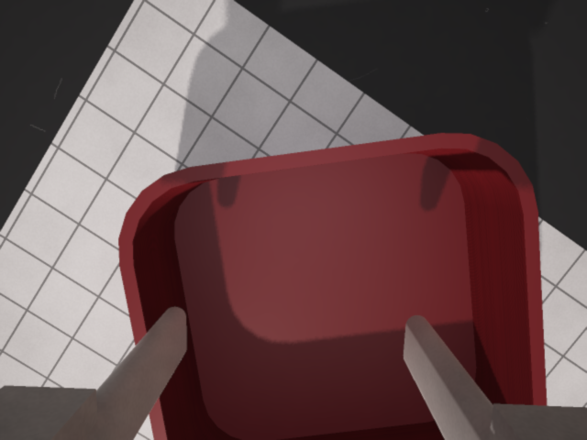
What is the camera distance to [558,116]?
155 millimetres

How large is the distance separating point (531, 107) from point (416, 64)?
0.163 feet

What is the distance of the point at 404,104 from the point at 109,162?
0.403ft

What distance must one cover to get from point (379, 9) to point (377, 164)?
0.060m

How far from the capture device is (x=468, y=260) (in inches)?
6.28

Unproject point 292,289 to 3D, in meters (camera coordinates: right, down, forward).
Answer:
(-0.001, 0.029, 0.162)

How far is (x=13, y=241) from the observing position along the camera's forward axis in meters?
0.163

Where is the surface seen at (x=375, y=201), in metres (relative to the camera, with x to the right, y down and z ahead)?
(0.034, -0.008, 0.156)

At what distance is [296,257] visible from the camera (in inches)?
6.29

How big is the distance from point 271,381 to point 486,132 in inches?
5.47

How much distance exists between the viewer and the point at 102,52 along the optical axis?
0.500 ft

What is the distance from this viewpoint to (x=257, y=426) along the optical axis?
17.0 cm

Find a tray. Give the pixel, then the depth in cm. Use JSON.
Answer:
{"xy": [337, 286], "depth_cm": 16.1}

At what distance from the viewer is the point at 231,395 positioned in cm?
16.8

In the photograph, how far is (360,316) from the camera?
16.3cm
